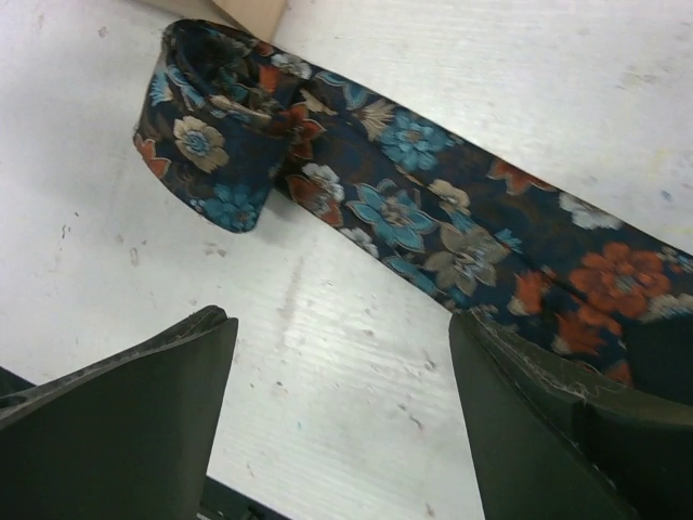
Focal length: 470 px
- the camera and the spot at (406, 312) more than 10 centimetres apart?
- yes
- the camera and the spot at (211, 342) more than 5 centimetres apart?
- yes
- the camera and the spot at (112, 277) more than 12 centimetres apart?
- yes
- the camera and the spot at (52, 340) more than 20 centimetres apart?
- yes
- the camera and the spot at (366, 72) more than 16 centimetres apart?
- yes
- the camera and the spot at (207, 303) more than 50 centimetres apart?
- no
